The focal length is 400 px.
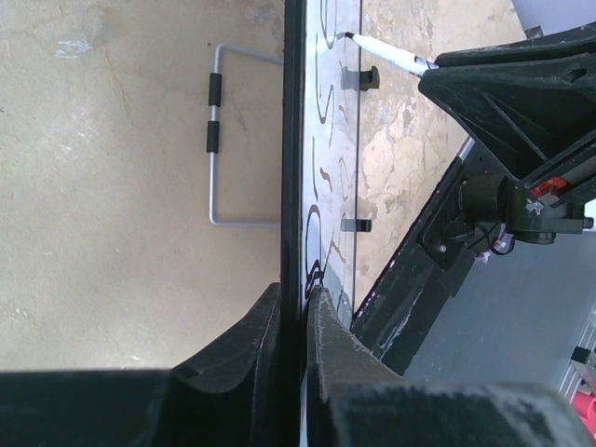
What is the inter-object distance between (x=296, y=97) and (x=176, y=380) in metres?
0.09

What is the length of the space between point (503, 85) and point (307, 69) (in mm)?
128

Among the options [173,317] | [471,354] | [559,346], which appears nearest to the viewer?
[173,317]

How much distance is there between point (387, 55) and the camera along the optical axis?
0.23 metres

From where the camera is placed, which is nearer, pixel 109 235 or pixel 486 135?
pixel 486 135

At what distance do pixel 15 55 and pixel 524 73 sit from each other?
31.0 cm

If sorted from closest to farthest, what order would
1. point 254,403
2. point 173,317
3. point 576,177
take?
point 254,403 → point 576,177 → point 173,317

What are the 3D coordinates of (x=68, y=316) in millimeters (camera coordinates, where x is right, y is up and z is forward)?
(-169, -68, 301)

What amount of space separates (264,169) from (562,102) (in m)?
0.25

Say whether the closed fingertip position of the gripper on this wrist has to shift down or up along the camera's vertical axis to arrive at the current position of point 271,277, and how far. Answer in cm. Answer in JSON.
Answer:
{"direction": "down", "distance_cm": 2.7}

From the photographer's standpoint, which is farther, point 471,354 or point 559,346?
point 559,346

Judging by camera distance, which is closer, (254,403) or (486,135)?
(254,403)

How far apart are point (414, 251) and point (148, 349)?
0.31 meters

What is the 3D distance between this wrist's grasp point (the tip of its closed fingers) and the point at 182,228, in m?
0.21

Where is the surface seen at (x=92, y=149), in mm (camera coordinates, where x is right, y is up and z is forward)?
(-150, 54, 301)

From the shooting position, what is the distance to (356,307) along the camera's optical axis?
1.466 feet

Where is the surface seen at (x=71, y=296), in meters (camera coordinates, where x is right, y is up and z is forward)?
(-0.167, -0.054, 0.301)

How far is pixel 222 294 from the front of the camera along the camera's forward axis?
14.23 inches

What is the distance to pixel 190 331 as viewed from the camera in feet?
1.15

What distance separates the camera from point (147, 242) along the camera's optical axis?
0.33 metres

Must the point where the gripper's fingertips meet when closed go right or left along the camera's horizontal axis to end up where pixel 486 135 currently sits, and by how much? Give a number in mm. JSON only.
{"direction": "right", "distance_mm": 105}

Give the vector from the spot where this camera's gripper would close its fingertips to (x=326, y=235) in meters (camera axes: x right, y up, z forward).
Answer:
(0.011, 0.021, 0.004)

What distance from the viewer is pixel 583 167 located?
0.595 feet

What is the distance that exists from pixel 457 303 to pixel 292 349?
48.1cm

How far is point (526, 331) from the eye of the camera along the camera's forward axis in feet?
2.08

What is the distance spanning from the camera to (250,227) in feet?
1.22

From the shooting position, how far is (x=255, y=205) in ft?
1.22
